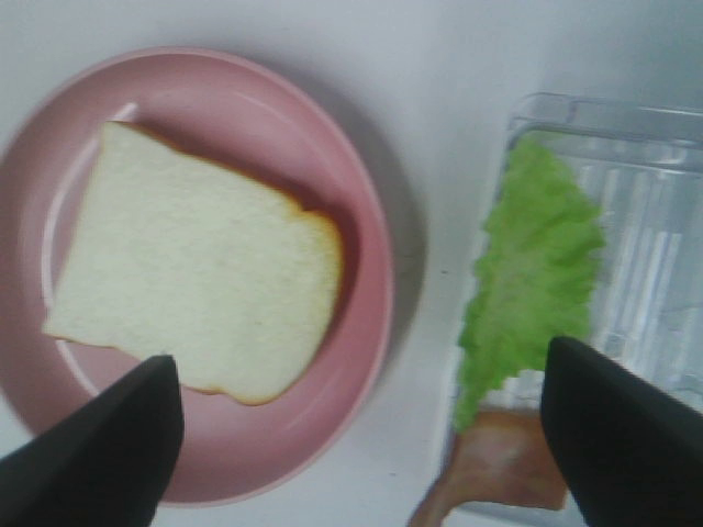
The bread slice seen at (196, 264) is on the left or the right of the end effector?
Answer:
Left for the bread slice seen at (196, 264).
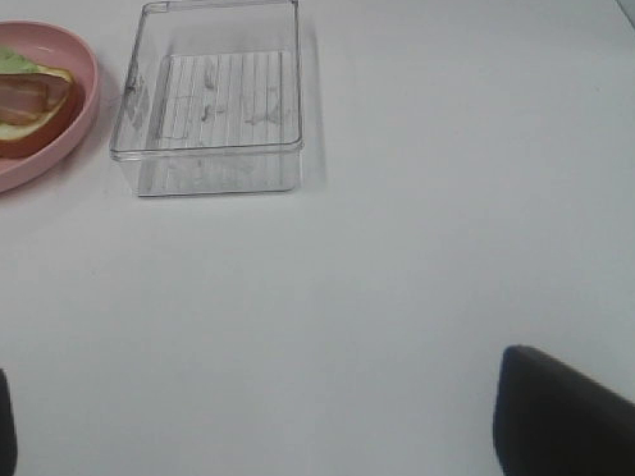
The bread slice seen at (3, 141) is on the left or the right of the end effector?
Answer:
Left for the bread slice seen at (3, 141).
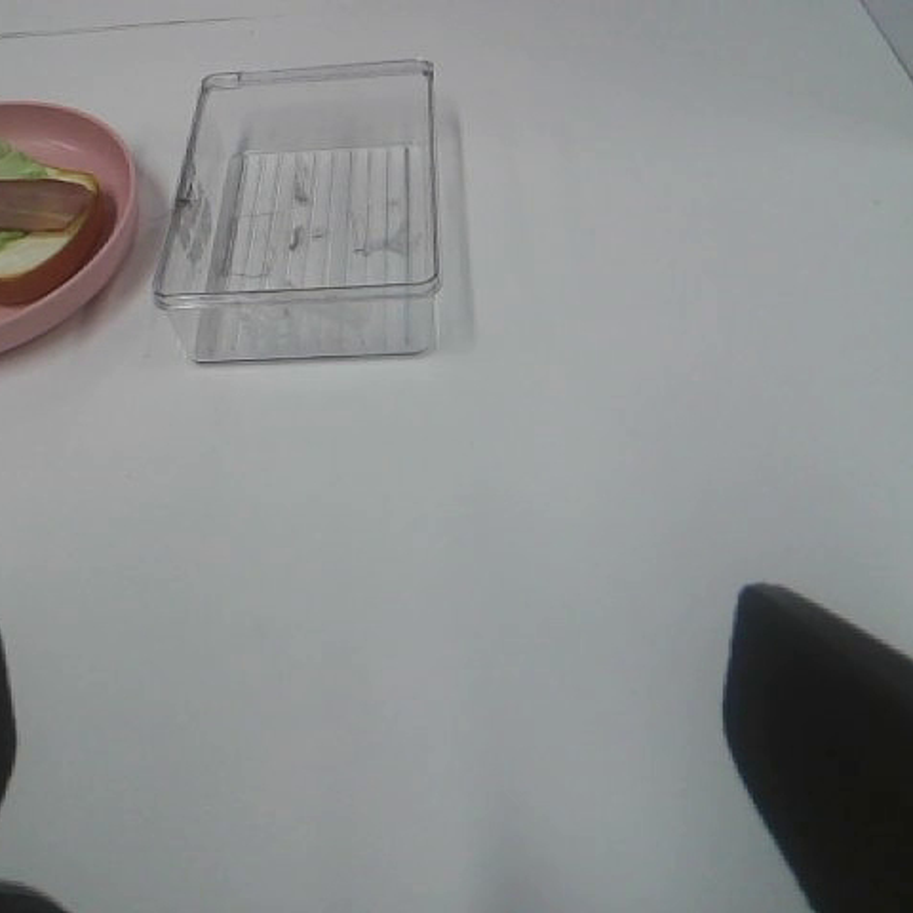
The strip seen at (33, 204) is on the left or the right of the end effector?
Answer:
Left for the strip seen at (33, 204).
